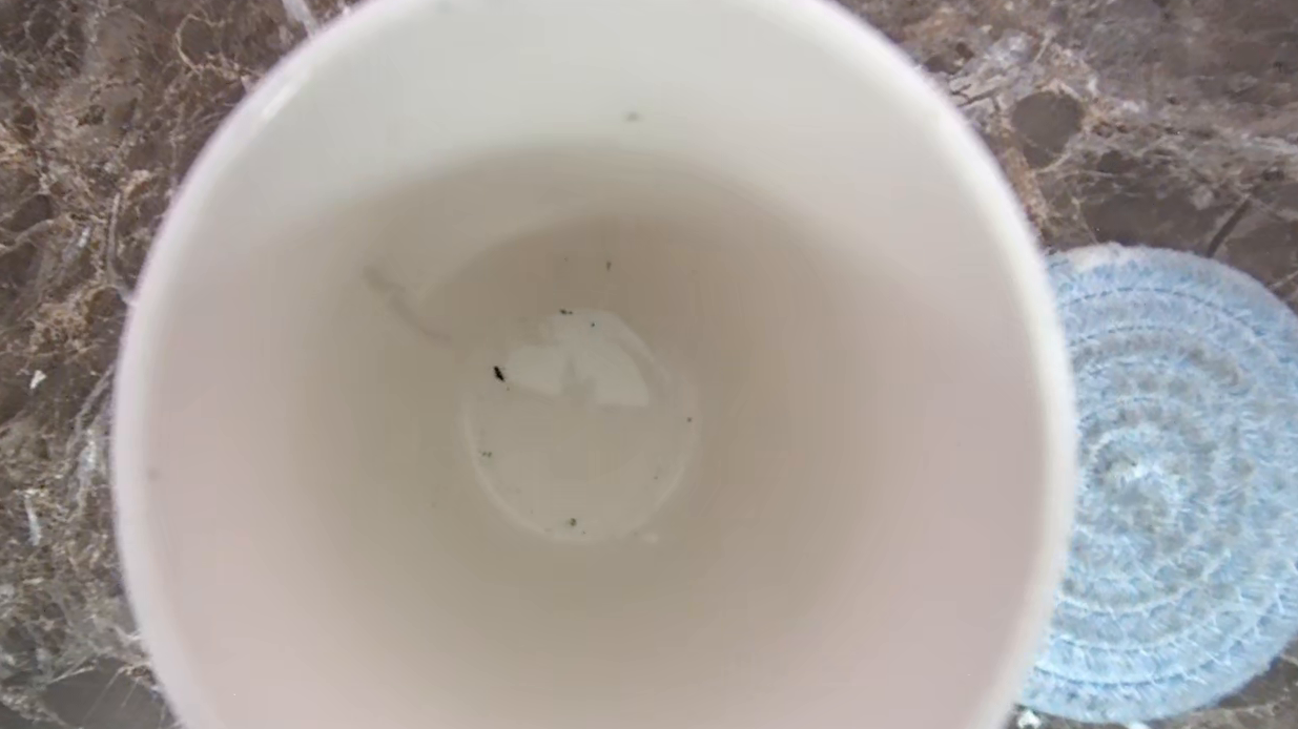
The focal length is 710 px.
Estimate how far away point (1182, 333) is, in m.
0.163
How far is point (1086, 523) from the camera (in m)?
0.165
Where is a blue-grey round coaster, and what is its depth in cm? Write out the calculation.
Location: (1213, 413)
Opposite edges: (1182, 711), (1208, 259)
Size in pixels = sqrt((1208 - 1182)^2 + (711 - 259)^2) = 453 px
True size ≈ 9.9 cm
Distance = focal length * true size / size in pixels = 710 * 9.9 / 453 = 15.5 cm
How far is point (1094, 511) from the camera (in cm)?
16.4
